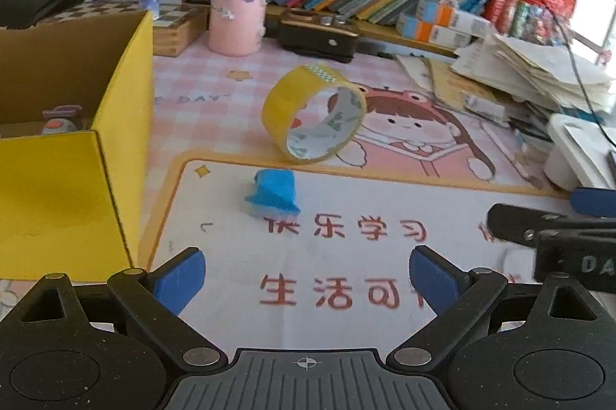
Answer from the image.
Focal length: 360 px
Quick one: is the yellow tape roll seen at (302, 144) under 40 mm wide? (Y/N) N
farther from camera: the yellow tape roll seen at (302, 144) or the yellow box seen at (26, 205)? The yellow tape roll lies farther out.
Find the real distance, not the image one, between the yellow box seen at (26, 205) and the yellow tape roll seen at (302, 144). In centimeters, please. Approximately 26.1 cm.
